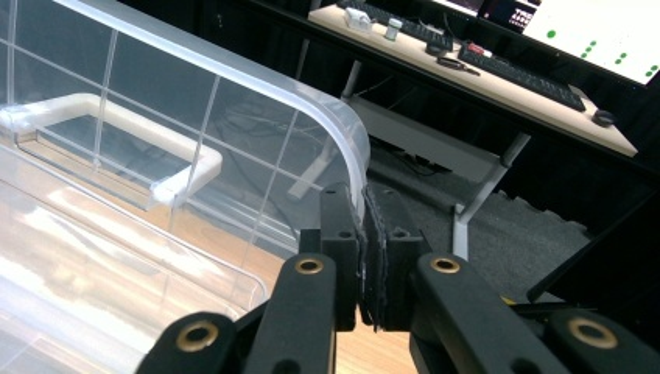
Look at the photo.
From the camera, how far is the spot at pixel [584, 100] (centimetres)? 124.8 cm.
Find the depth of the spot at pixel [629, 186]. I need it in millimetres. 1813 mm.
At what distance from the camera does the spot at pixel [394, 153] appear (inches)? 80.2 in.
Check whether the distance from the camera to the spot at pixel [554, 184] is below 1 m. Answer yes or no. No.
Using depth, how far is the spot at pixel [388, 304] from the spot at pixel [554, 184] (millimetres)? 2230 mm.
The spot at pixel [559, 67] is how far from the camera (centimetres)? 133.5 cm.
